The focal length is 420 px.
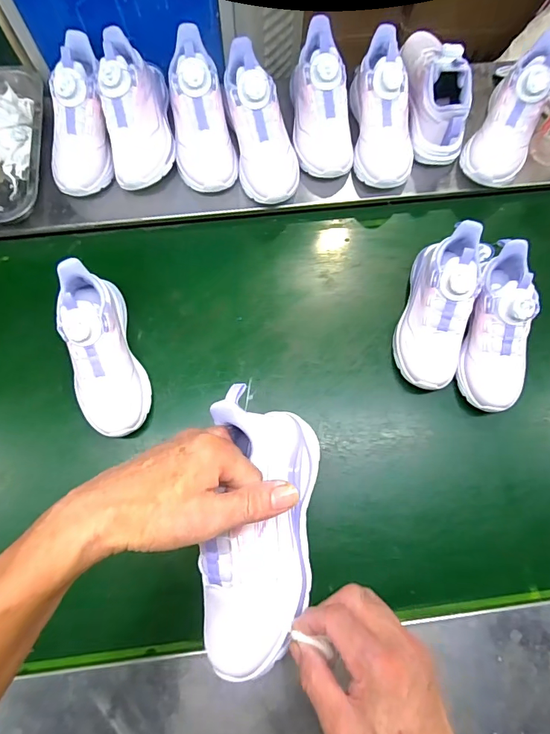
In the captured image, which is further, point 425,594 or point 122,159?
point 122,159

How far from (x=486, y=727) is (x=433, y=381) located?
0.388 metres

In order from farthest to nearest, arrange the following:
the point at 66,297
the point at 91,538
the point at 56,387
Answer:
the point at 56,387
the point at 66,297
the point at 91,538

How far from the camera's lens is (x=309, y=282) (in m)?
0.627

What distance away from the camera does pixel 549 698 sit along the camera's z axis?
1.560 feet

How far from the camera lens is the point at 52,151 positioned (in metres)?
0.597

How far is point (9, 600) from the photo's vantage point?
0.229 m

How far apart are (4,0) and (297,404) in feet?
2.117

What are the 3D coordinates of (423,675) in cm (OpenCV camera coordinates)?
(9.9, 20.6, 28.3)

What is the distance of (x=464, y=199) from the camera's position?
66.8 centimetres

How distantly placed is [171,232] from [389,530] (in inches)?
20.01

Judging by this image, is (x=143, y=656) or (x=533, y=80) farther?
(x=533, y=80)

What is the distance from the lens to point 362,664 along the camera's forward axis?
279 mm

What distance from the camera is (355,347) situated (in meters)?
0.603

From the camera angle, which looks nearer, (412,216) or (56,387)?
(56,387)

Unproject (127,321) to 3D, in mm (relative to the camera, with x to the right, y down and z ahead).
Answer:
(-211, -65, 604)

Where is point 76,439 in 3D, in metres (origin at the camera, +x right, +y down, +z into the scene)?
(-0.282, 0.103, 0.603)

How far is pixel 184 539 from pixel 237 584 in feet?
0.369

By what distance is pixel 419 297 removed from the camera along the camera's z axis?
57.3 cm

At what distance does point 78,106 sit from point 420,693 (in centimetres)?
72.8

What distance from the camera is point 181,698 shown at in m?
0.475

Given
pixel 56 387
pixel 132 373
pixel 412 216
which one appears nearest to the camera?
pixel 132 373

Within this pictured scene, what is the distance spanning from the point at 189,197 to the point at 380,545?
563 millimetres
